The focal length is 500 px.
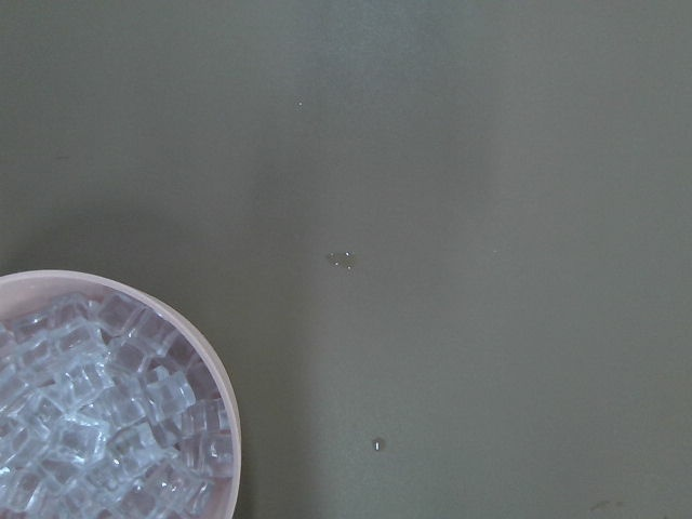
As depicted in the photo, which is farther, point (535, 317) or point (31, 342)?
point (535, 317)

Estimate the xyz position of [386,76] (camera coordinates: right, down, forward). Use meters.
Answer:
(0.029, -0.132, 0.364)

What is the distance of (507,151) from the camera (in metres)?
0.36

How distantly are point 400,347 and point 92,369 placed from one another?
0.20 meters

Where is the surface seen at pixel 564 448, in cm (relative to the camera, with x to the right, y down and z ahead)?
(15.6, 13.7, 35.8)

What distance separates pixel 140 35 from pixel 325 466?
0.34 m

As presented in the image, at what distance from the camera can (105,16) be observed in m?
0.36

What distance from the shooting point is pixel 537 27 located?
1.193 feet

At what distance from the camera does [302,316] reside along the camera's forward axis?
361mm

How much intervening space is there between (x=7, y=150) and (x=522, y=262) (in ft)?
1.26

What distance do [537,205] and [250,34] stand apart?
24.3 centimetres

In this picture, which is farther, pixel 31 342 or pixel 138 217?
pixel 138 217

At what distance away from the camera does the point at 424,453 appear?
0.36 m

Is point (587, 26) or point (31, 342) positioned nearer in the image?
point (31, 342)

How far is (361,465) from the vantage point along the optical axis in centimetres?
35.9

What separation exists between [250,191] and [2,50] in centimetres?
21.1

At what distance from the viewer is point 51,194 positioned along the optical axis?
0.36m

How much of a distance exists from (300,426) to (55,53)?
0.33 m

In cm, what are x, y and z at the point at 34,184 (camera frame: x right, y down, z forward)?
(-22.8, -5.4, 36.3)

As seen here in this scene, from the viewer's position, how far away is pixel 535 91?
36.3cm

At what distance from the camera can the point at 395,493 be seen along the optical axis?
35.8 centimetres
